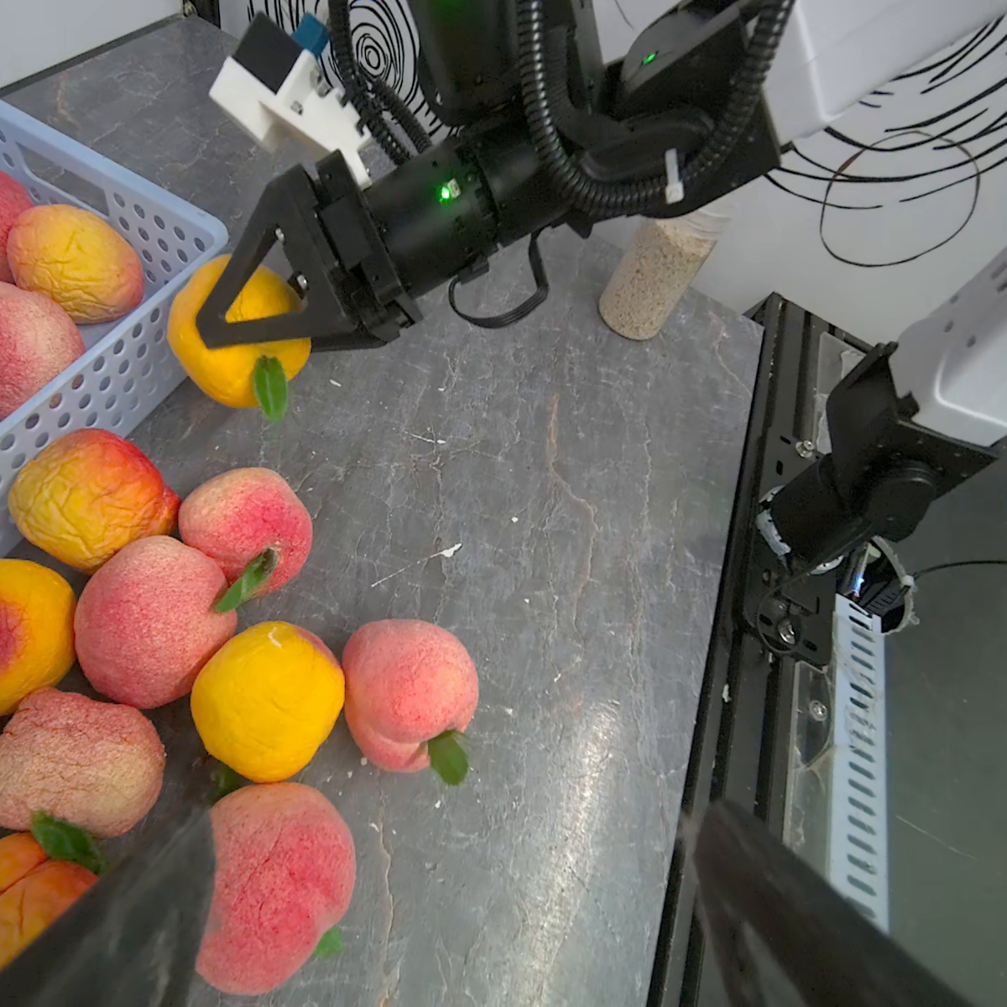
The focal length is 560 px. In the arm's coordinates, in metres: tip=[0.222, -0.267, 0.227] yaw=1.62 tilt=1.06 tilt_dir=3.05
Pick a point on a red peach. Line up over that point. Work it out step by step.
Red peach: at (283, 841)
Where the gripper would land: (356, 869)
Offset right in the image ≈ -0.030 m
Offset up in the image ≈ 0.008 m
Image right, in the arm's axes = (cos(yaw), sin(yaw)) = (cos(1.62), sin(1.62)) = (-0.049, 0.999)
Image up, in the arm's axes = (-sin(yaw), cos(yaw)) = (-0.999, -0.049)
Move = offset right × image right + offset up × image up = -0.030 × (-0.049, 0.999) + 0.008 × (-0.999, -0.049) = (-0.007, -0.030) m
Goal = tip + move = (0.222, -0.267) + (-0.007, -0.030) = (0.215, -0.297) m
Length of the move = √((-0.007)² + (-0.030)²) = 0.031 m
Lined up already (within 0.02 m)? 0.031 ≥ 0.02, so no
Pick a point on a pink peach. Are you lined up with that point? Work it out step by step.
Pink peach: at (148, 627)
Where the gripper would land: (356, 869)
Offset right in the image ≈ -0.099 m
Offset up in the image ≈ 0.084 m
Image right, in the arm's axes = (cos(yaw), sin(yaw)) = (cos(1.62), sin(1.62)) = (-0.049, 0.999)
Image up, in the arm's axes = (-sin(yaw), cos(yaw)) = (-0.999, -0.049)
Move = offset right × image right + offset up × image up = -0.099 × (-0.049, 0.999) + 0.084 × (-0.999, -0.049) = (-0.079, -0.103) m
Goal = tip + move = (0.222, -0.267) + (-0.079, -0.103) = (0.143, -0.370) m
Length of the move = √((-0.079)² + (-0.103)²) = 0.130 m
Lined up (within 0.02 m)? 0.130 ≥ 0.02, so no
